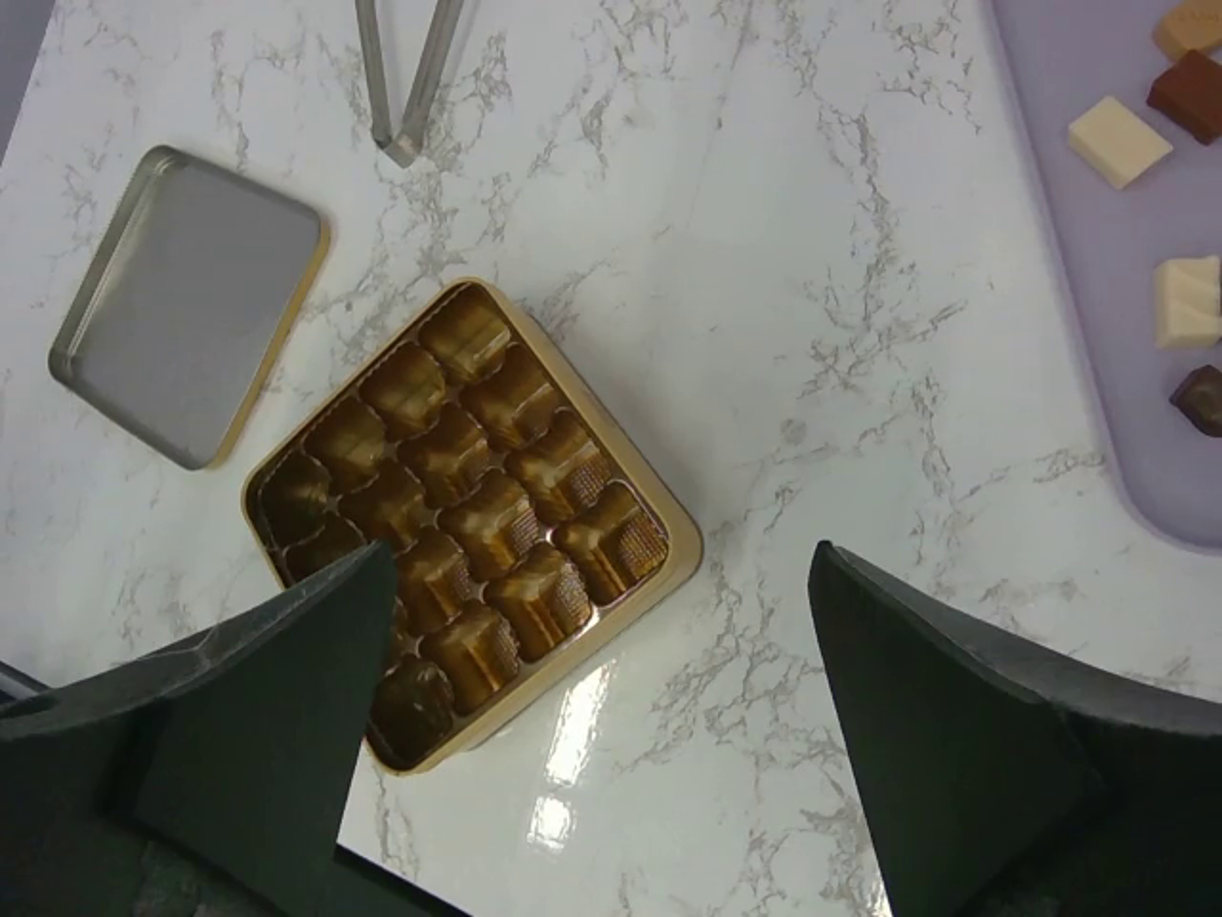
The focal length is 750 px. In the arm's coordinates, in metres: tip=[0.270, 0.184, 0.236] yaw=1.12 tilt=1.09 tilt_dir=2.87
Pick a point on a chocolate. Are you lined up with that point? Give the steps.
Chocolate: at (1119, 140)
Spot straight below the gripper: (759, 585)
Error right in the image ≈ 0.167 m
Error up in the image ≈ 0.184 m
Image right, in the arm's axes = (cos(yaw), sin(yaw)) = (cos(1.12), sin(1.12)) = (0.436, 0.900)
Image up, in the arm's axes = (-sin(yaw), cos(yaw)) = (-0.900, 0.436)
Move = error right × image right + error up × image up = 0.167 × (0.436, 0.900) + 0.184 × (-0.900, 0.436) = (-0.093, 0.231) m
Goal = tip + move = (0.270, 0.184) + (-0.093, 0.231) = (0.177, 0.415) m
Distance to move = √((-0.093)² + 0.231²) = 0.249 m
Lined up (within 0.02 m)? 0.249 ≥ 0.02, so no
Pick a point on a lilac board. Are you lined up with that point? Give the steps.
Lilac board: at (1089, 344)
Spot straight below the gripper: (759, 585)
Error right in the image ≈ 0.149 m
Error up in the image ≈ 0.100 m
Image right, in the arm's axes = (cos(yaw), sin(yaw)) = (cos(1.12), sin(1.12)) = (0.436, 0.900)
Image up, in the arm's axes = (-sin(yaw), cos(yaw)) = (-0.900, 0.436)
Move = error right × image right + error up × image up = 0.149 × (0.436, 0.900) + 0.100 × (-0.900, 0.436) = (-0.025, 0.178) m
Goal = tip + move = (0.270, 0.184) + (-0.025, 0.178) = (0.245, 0.362) m
Distance to move = √((-0.025)² + 0.178²) = 0.180 m
Lined up (within 0.02 m)? 0.180 ≥ 0.02, so no
